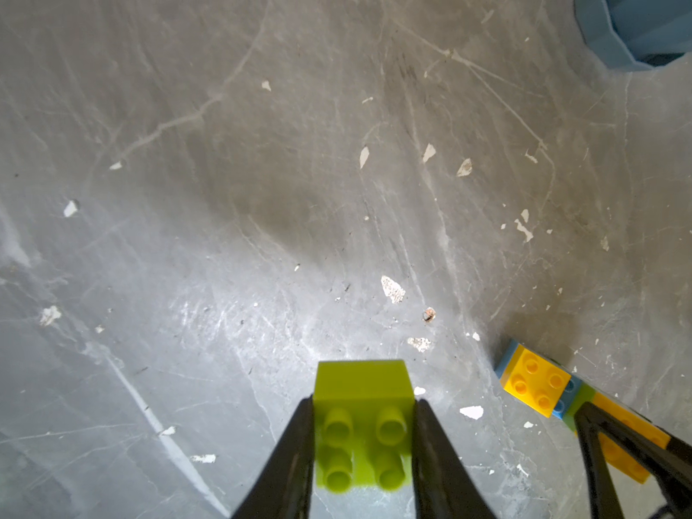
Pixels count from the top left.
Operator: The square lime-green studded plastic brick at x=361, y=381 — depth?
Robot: Approximately 9.2 centimetres
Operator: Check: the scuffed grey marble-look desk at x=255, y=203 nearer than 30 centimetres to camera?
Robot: Yes
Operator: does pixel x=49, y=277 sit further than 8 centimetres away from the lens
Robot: Yes
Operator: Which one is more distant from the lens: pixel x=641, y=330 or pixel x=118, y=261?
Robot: Pixel x=641, y=330
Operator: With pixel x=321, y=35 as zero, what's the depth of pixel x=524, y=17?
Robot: Approximately 3.0 centimetres
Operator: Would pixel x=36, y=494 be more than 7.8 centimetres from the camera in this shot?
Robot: Yes
